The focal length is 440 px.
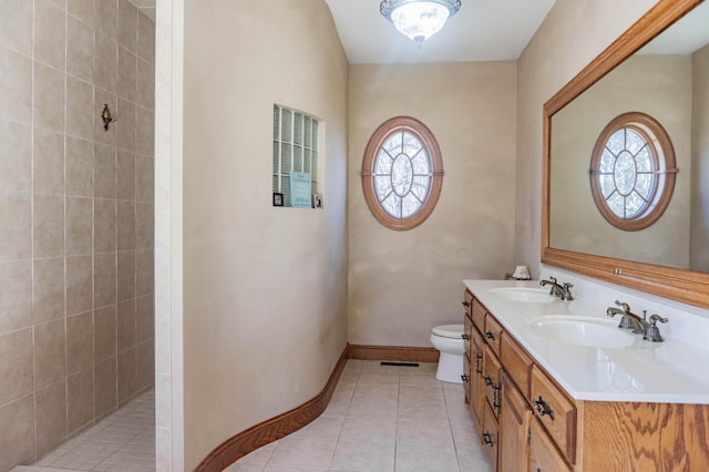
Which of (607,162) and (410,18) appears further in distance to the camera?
(410,18)

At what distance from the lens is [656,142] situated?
165cm

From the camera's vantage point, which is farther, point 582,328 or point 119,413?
point 119,413

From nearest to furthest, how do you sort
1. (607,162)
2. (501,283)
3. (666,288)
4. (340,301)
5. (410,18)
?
(666,288), (607,162), (410,18), (501,283), (340,301)

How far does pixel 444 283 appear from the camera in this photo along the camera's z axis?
4016 mm

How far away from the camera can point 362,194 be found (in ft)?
13.4

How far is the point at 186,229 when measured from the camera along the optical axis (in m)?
1.85

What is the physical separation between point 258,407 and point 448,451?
1076 mm

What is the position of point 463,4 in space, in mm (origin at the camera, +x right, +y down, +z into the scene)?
(745, -1577, 2988)

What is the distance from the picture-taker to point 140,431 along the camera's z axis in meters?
2.62

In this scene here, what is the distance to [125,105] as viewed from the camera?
9.75ft

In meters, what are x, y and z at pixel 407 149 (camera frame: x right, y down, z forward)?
(0.49, -0.80, 4.05)

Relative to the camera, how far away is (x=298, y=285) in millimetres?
2729

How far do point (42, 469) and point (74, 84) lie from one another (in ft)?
6.75

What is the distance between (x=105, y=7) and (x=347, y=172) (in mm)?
2142

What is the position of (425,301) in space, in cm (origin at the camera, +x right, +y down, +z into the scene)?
(66, 61, 404)

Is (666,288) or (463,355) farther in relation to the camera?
(463,355)

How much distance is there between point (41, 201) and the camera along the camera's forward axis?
231 cm

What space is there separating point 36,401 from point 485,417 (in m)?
2.32

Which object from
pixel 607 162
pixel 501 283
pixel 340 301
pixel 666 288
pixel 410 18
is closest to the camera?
pixel 666 288

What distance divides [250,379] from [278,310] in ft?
1.34

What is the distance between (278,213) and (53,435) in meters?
1.71

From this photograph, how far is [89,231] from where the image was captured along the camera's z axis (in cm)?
266
